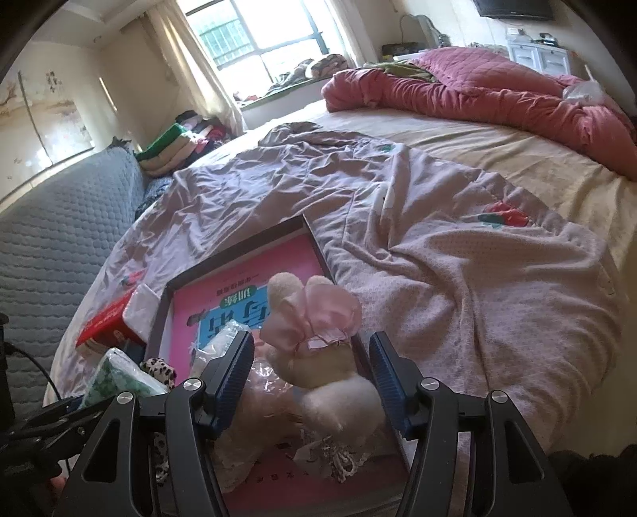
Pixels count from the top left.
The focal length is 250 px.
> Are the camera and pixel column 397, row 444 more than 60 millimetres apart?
Yes
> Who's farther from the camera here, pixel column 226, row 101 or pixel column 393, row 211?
Of the pair pixel column 226, row 101 and pixel column 393, row 211, the one farther out is pixel column 226, row 101.
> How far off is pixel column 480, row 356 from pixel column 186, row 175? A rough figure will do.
As the crow flies, pixel column 186, row 175 to pixel column 480, row 356 is 897 millimetres.
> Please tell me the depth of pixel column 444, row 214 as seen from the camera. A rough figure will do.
From the look of it, pixel column 444, row 214 is 255 millimetres from the camera.
